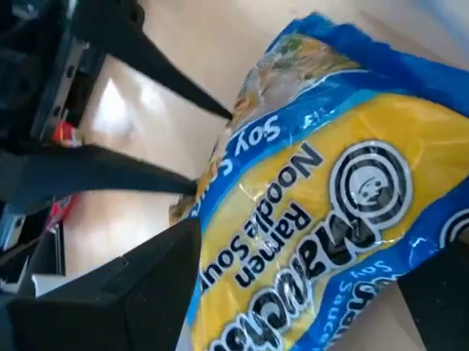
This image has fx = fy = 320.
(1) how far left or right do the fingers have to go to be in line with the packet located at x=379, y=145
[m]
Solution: 0.019m to the right.
